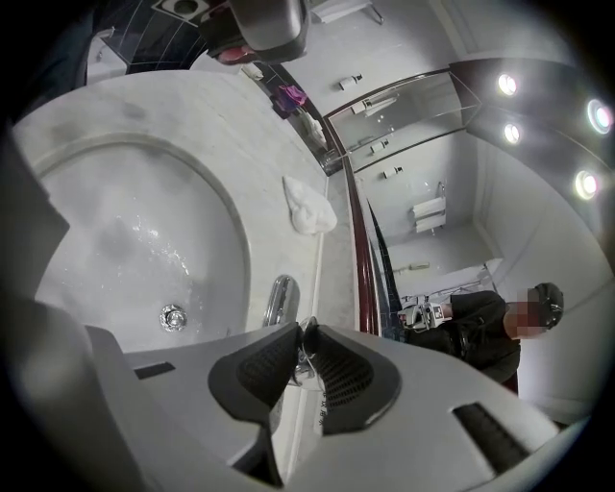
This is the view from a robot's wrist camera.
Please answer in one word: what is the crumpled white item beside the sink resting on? Countertop
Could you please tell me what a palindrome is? A palindrome is a word or phrase that reads the same forwards and backwards, such as "level".
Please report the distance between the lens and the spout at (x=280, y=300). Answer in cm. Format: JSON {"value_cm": 22.7}
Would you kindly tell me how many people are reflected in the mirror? There is one person reflected in the mirror.
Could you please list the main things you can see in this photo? I can see a sink with a drain, a chrome faucet, a marble countertop, a crumpled white cloth or tissue, a mirror, ceiling lights, and a person in dark clothes reflected in the mirror.
